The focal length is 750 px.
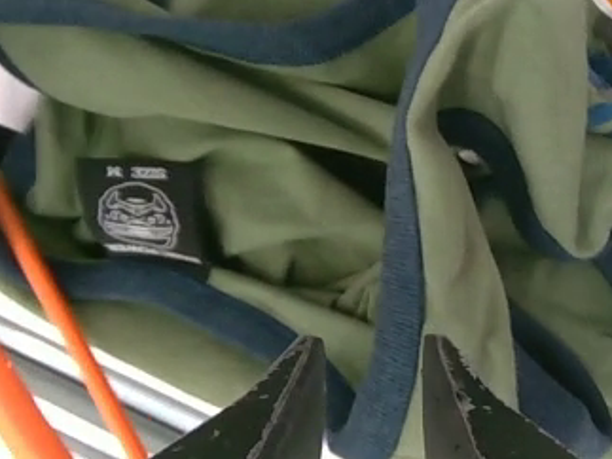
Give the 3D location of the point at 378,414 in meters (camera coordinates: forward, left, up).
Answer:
(0.193, -0.019, -0.048)

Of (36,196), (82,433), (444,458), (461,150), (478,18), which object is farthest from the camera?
(82,433)

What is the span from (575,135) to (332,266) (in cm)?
9.6

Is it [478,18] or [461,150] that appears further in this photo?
[461,150]

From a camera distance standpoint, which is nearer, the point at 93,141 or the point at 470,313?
the point at 470,313

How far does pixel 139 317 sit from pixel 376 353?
0.10 meters

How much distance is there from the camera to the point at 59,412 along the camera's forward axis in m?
0.34

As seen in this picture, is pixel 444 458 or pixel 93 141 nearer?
pixel 444 458

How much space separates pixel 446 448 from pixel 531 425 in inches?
0.47

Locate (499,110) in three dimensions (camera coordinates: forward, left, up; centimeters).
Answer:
(19.2, -5.1, 3.1)

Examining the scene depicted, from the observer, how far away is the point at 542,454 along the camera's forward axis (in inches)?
3.31

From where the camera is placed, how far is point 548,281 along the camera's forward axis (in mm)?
237

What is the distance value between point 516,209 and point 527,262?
0.02 meters

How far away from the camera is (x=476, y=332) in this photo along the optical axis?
6.94 inches

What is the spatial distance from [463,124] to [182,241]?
98 millimetres

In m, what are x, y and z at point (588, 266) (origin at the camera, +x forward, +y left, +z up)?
(0.234, -0.092, -0.012)

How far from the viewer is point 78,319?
263mm

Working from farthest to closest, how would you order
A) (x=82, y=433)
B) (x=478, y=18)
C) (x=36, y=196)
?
(x=82, y=433)
(x=36, y=196)
(x=478, y=18)

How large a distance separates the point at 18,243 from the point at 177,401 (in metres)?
0.10

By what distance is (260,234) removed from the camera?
0.24 metres

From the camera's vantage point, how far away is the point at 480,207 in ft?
0.75

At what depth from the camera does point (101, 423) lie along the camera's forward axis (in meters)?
0.34

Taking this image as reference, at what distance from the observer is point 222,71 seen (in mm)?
222
